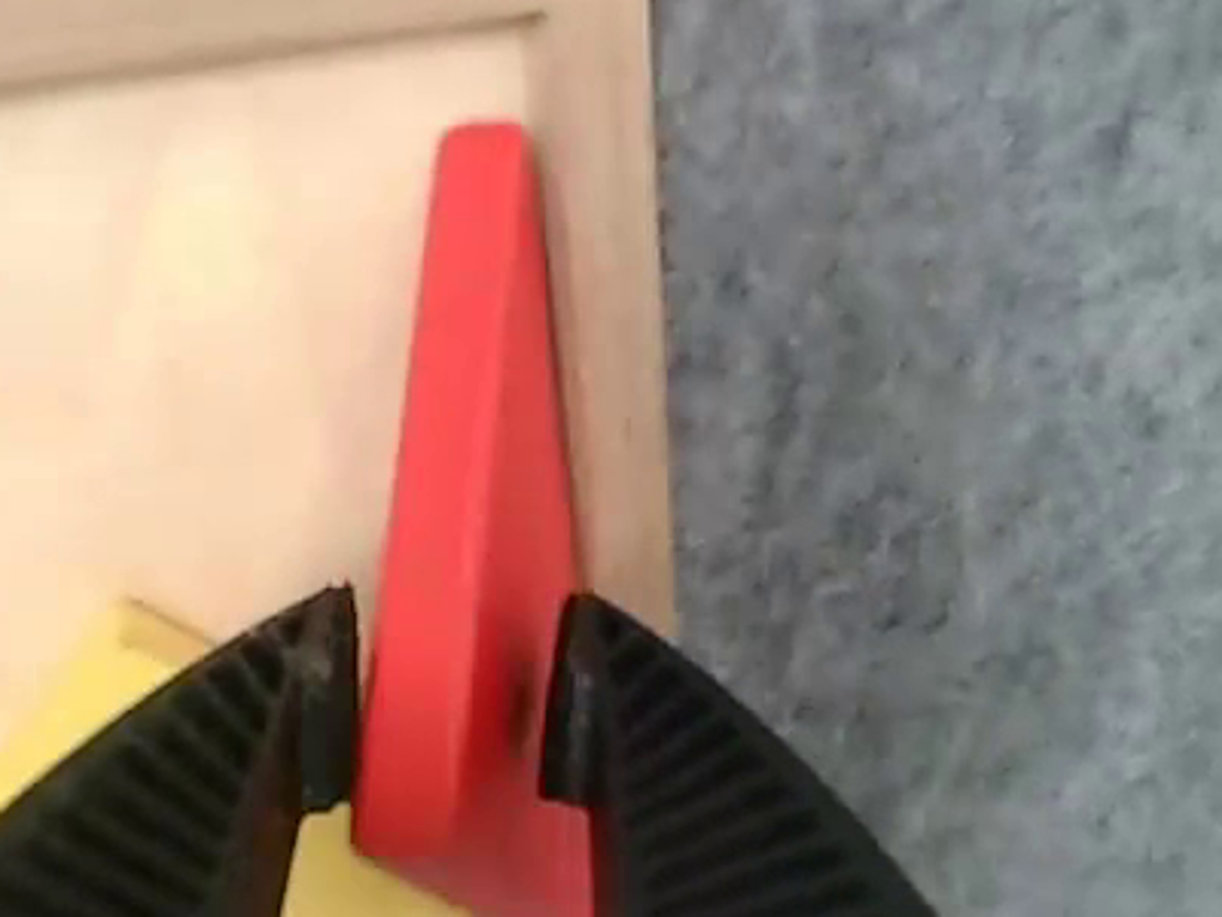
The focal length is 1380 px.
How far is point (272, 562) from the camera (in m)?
0.149
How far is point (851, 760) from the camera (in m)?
0.185
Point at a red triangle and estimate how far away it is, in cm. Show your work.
Pixel: (479, 568)
Endpoints: (443, 142), (474, 912)
Span in pixels = sqrt((474 - 443)^2 + (912 - 142)^2) = 771 px
Actual span: about 7.2 cm
Depth = focal length * actual span / span in pixels = 1380 * 7.2 / 771 = 12.9 cm
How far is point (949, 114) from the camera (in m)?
0.156
